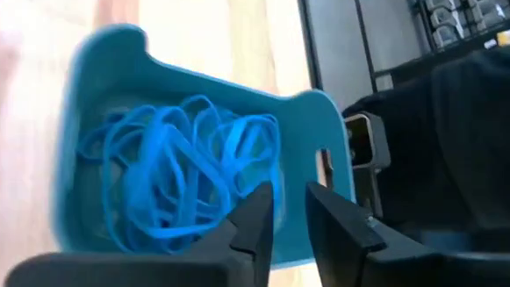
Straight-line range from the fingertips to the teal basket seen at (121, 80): 108 millimetres.
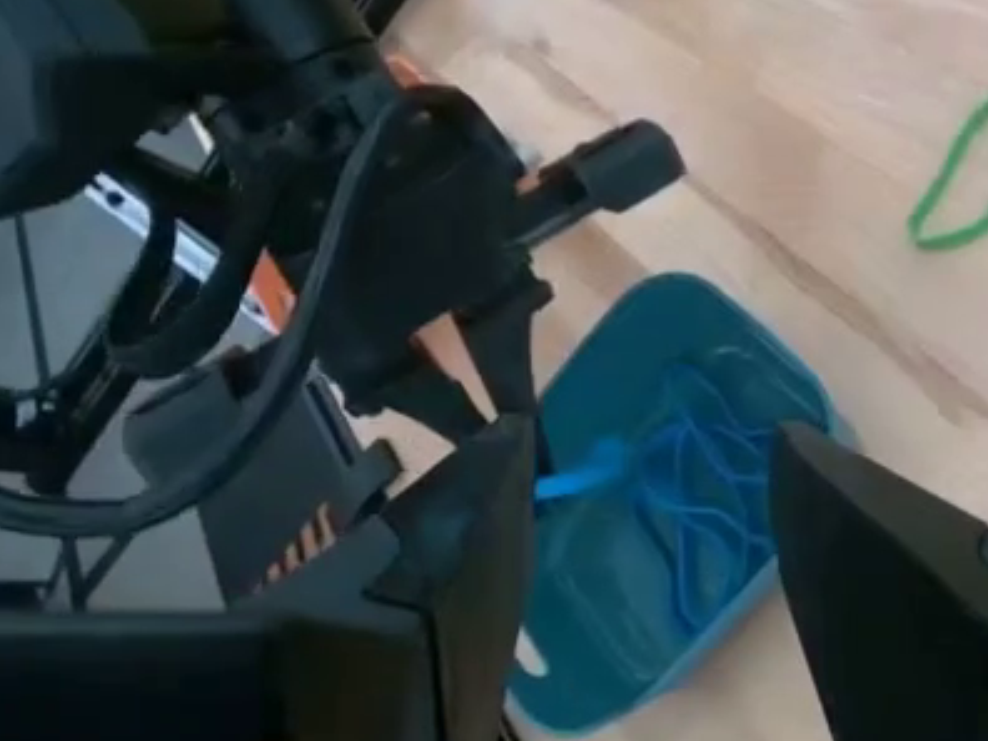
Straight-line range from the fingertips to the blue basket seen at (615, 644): 246 millimetres.
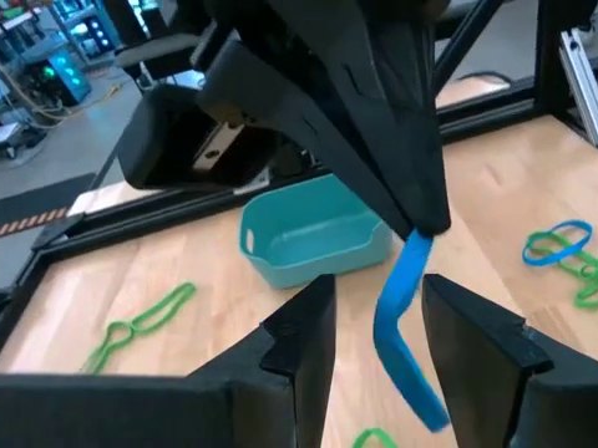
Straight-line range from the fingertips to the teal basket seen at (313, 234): 363 millimetres.
